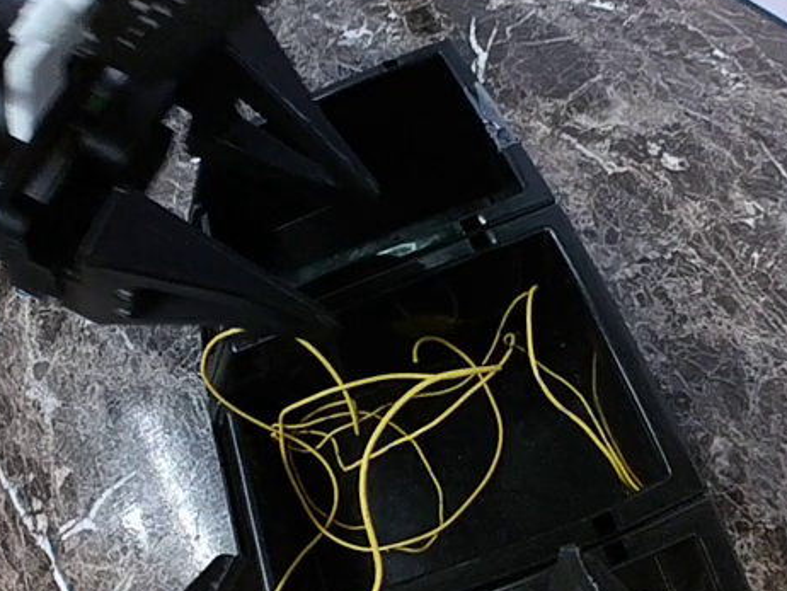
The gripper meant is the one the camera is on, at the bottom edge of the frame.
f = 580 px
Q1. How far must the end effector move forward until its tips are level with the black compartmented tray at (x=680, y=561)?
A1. Looks like 4cm.

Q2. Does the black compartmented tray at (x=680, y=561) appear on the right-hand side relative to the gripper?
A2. yes

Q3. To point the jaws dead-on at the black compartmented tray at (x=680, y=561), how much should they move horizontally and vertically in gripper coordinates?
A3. Go 9cm to the right and 5cm down.

